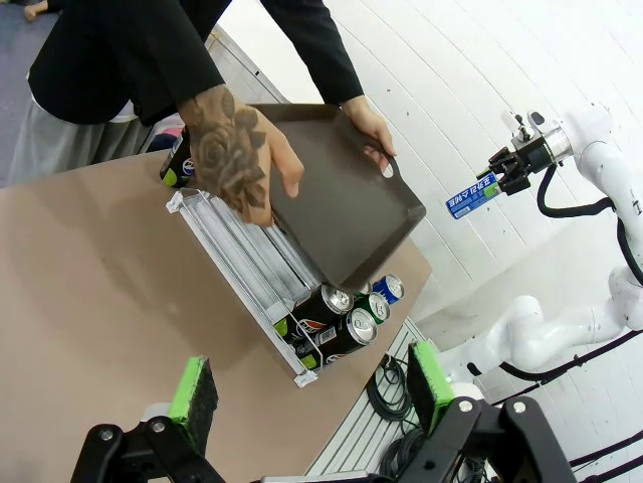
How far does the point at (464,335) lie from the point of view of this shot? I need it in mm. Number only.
2169
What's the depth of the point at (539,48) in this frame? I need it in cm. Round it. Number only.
143
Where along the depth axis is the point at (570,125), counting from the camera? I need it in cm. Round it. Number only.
60
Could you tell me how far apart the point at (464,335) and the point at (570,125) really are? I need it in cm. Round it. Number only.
182
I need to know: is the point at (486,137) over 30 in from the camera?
yes
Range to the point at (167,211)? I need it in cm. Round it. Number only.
58
